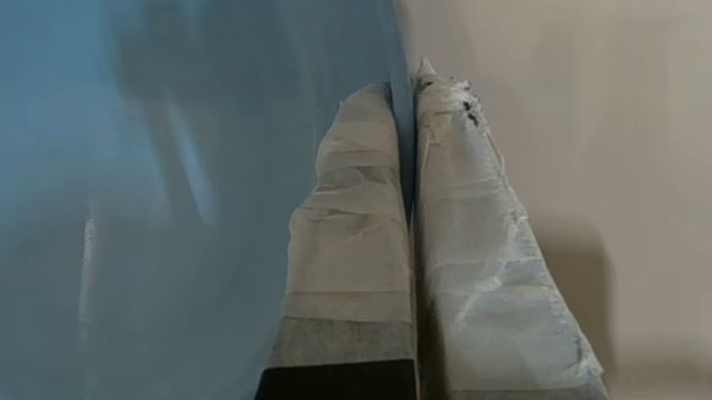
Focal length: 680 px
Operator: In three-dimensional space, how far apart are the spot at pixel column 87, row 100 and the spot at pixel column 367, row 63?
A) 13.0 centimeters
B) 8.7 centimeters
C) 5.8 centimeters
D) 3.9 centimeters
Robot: B
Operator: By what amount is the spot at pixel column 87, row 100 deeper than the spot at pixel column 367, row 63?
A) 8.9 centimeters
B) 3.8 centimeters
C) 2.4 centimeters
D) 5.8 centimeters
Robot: B
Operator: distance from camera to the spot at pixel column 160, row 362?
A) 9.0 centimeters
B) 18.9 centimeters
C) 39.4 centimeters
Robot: B
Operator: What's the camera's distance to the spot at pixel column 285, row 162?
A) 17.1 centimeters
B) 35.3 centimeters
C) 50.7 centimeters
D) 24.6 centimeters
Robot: A
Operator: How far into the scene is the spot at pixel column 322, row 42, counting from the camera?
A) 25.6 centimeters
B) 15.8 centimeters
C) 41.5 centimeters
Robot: B
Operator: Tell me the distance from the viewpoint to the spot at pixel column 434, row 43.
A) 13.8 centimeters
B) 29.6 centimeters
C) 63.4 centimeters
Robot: A
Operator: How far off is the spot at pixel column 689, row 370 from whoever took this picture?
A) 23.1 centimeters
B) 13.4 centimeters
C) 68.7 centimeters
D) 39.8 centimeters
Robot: B
